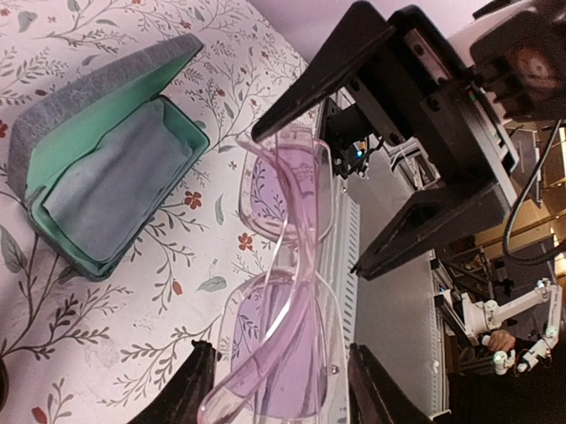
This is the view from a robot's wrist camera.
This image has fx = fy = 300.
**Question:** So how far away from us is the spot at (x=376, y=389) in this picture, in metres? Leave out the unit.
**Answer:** 0.066

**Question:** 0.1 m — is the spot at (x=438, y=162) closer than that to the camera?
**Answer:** nope

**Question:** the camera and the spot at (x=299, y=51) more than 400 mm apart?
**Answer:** yep

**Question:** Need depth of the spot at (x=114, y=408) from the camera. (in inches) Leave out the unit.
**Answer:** 5.4

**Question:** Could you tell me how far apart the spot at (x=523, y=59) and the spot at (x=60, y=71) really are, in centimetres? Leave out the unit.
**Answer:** 28.9

